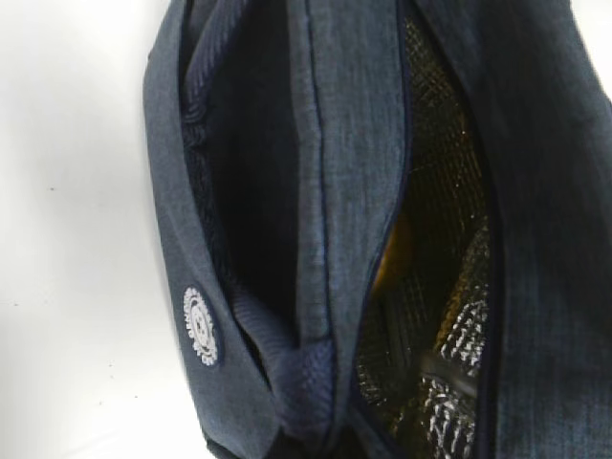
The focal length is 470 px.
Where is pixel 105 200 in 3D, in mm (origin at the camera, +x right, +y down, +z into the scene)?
(-112, -8, 264)

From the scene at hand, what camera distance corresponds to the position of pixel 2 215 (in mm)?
253

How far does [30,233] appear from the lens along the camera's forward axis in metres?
0.254

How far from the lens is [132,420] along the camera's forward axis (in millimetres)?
246

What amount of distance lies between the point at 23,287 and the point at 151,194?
8.0 centimetres

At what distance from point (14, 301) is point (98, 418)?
0.074 meters

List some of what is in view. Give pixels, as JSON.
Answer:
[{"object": "navy lunch bag", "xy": [240, 191]}, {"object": "pear", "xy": [394, 251]}]

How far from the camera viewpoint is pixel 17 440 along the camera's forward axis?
234 mm

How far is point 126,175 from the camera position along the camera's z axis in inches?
10.59

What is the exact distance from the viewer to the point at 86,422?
0.242m

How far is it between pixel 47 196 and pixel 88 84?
0.069 m

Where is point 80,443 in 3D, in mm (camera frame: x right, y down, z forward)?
(-113, 116, 239)

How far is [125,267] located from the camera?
260 mm

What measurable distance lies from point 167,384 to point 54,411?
5.6 centimetres

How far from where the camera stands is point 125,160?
27.0cm
